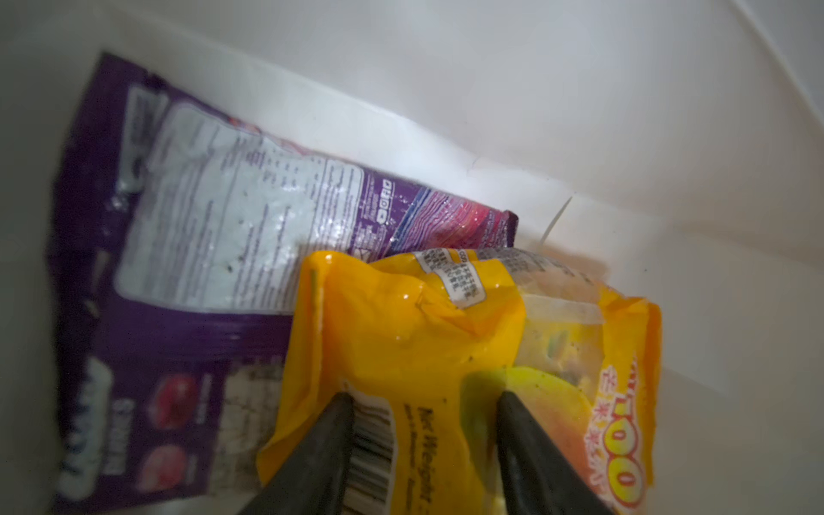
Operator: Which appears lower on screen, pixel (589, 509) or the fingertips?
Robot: Pixel (589, 509) is lower in the frame.
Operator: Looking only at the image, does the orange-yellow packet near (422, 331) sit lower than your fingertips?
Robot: No.
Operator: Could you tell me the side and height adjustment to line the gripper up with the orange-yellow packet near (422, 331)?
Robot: 0.1 centimetres right and 2.8 centimetres up to line up with the orange-yellow packet near (422, 331).
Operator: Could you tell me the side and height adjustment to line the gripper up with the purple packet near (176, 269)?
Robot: 7.6 centimetres left and 4.2 centimetres up to line up with the purple packet near (176, 269).
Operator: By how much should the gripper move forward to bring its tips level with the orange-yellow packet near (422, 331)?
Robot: The orange-yellow packet near (422, 331) is 0.5 centimetres ahead.
